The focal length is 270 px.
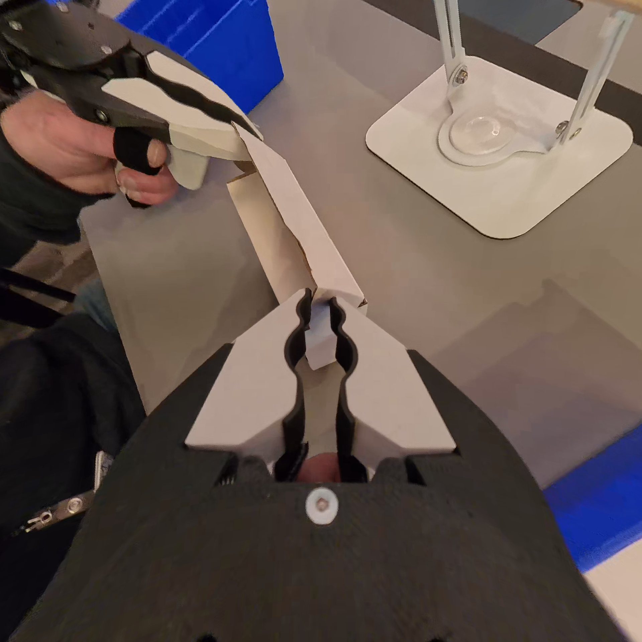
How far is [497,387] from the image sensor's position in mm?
230

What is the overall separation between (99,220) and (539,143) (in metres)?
0.61

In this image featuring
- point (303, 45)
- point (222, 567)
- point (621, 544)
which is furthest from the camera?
point (303, 45)

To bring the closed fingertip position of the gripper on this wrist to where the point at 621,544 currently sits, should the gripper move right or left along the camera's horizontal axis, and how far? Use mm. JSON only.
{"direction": "right", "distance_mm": 128}

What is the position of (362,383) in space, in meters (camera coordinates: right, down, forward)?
(0.012, 0.019, 0.080)

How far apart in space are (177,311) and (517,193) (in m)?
0.41

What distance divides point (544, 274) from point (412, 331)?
12.7 cm

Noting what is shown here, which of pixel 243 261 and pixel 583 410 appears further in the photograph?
pixel 243 261

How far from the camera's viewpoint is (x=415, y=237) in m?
0.29

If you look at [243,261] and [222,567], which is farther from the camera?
[243,261]

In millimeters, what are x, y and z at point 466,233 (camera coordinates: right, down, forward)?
(149, -90, 275)

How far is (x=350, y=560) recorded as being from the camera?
0.141 feet

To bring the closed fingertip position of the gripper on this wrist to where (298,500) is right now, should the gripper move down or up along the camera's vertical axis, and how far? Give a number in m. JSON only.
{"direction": "down", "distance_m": 0.048}

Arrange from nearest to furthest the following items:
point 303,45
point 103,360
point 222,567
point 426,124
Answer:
point 222,567 < point 426,124 < point 103,360 < point 303,45

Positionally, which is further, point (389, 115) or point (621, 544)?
point (389, 115)

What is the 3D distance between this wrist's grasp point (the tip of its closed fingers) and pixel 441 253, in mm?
184

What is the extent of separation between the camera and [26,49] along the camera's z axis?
0.502 ft

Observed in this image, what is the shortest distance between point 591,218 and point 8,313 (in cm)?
79.4

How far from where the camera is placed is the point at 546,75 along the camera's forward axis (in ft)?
0.98

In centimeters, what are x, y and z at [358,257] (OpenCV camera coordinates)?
(4.2, -7.1, 30.1)

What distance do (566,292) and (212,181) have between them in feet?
1.47

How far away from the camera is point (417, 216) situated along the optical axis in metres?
0.30

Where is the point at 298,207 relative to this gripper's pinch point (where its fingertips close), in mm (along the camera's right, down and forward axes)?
(-15, -56, 15)

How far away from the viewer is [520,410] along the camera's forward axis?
0.22 metres

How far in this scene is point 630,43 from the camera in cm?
28.4

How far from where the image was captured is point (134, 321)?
362 mm

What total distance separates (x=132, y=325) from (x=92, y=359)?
6.1 cm
